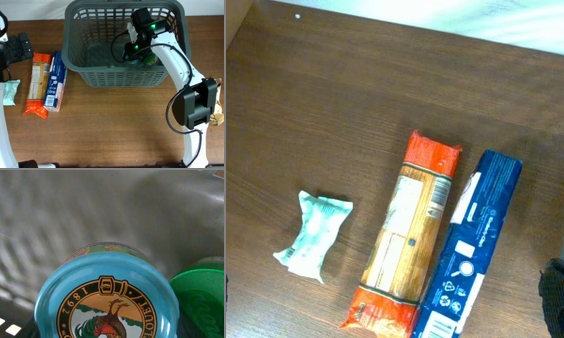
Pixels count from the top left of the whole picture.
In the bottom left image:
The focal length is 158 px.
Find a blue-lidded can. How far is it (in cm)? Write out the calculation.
Position in the image: (107, 300)
Endpoints: (39, 293), (173, 293)
Apparent size = 173 - 39 = 134 px
Actual size ~ 6.3 cm
Distance from the camera = focal length * actual size / apparent size = 158 * 6.3 / 134 = 7.4 cm
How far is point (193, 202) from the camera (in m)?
0.163
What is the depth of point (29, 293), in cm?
21.1
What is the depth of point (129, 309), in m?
0.075
